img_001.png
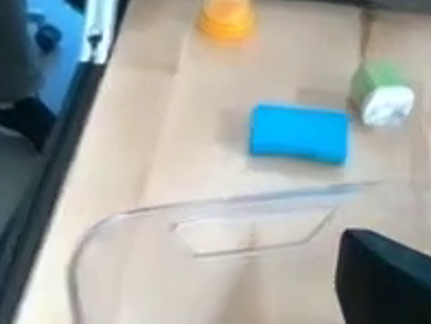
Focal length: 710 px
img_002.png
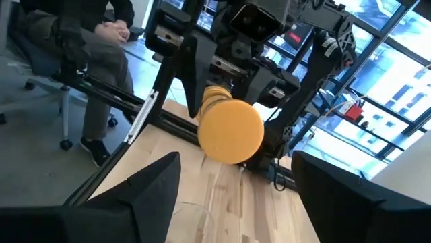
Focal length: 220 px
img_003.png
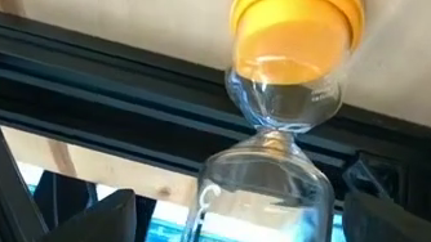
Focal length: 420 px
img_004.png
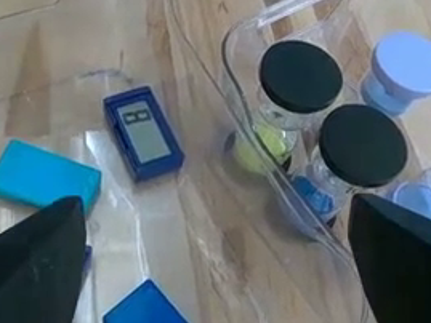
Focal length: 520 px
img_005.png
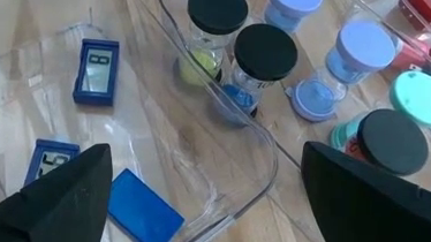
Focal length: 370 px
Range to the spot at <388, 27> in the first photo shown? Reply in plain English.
About 586 mm from the camera.
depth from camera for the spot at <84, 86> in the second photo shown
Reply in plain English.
I'd say 616 mm.
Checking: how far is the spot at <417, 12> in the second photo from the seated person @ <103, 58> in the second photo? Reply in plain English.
Just about 3886 mm.
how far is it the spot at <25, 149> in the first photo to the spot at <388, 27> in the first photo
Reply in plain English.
It comes to 1156 mm.
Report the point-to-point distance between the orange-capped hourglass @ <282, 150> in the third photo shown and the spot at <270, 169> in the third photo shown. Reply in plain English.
That's roughly 8 mm.
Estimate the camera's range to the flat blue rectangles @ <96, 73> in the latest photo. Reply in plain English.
329 mm, roughly.
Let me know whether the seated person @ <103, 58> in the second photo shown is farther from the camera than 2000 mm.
no
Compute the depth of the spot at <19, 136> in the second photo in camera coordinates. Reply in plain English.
It's roughly 1320 mm from the lens.
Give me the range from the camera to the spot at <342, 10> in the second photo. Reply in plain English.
Close to 416 mm.
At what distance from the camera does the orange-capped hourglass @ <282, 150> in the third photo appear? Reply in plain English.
About 106 mm.
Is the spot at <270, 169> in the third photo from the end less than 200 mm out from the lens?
yes
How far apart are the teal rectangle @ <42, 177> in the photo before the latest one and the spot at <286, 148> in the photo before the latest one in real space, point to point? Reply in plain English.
They're about 150 mm apart.
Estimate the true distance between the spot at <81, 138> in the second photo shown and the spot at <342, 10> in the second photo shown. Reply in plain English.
They're about 1554 mm apart.
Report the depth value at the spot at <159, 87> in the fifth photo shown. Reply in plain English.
About 355 mm from the camera.
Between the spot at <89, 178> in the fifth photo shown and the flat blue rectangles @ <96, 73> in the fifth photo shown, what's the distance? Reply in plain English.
I get 266 mm.
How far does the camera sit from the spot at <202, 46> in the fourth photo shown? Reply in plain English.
It's 417 mm away.
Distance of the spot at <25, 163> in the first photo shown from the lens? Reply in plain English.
It's roughly 1558 mm from the lens.
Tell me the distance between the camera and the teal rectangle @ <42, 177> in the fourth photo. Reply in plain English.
317 mm from the camera.
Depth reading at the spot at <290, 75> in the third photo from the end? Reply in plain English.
The depth is 125 mm.
